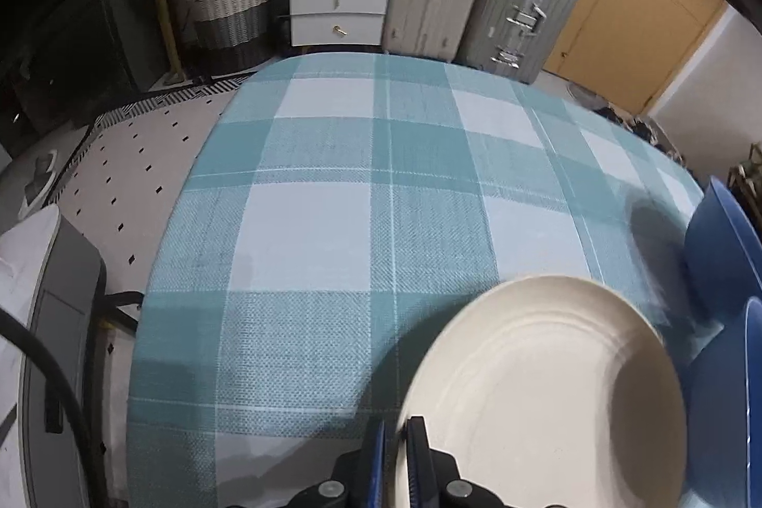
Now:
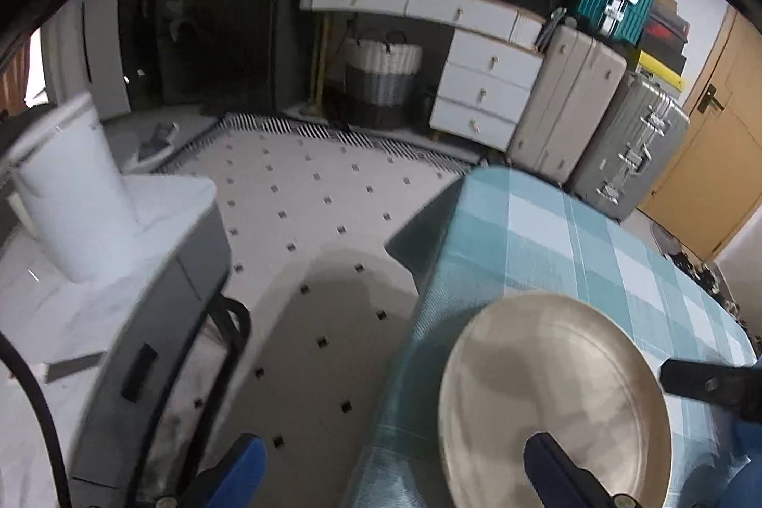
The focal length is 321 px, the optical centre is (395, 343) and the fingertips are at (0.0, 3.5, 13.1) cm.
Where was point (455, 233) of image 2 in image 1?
[205, 153]
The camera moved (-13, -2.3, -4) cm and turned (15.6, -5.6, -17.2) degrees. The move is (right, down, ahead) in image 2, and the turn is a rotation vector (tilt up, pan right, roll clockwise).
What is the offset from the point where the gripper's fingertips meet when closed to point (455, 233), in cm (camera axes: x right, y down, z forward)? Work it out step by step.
Match in image 1: (205, 153)
Lens distortion: too large to triangulate
Depth by eye ≈ 25.5 cm
Right of the camera ≈ 5.0 cm
Down from the camera ≈ -9.3 cm
Offset = (right, down, depth) − fingertips = (5.0, -9.3, 25.5) − (0.0, 3.5, 13.1) = (5.0, -12.8, 12.4) cm
Between the fingers? no
